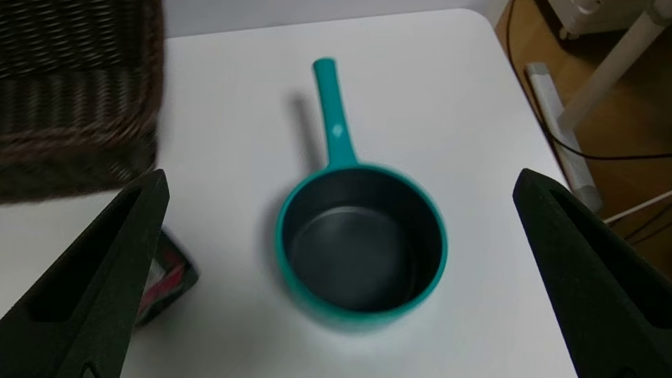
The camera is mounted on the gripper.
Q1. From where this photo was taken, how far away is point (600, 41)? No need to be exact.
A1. ~1554 mm

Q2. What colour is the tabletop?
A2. The tabletop is white.

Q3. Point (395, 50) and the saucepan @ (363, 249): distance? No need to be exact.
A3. ~229 mm

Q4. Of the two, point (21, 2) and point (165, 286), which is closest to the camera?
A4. point (165, 286)

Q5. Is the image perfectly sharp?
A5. No, slightly blurry

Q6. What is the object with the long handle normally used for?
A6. Cooking or heating food

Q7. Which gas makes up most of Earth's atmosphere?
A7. Nitrogen makes up most of Earth's atmosphere.

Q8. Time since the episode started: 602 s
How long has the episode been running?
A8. The episode has been running for 602 seconds.

